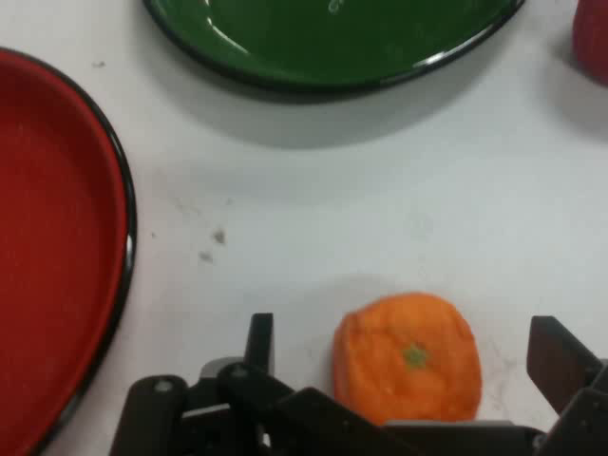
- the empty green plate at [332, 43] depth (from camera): 30.2 cm
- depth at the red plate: 27.9 cm
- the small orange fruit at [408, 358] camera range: 20.7 cm
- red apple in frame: yes
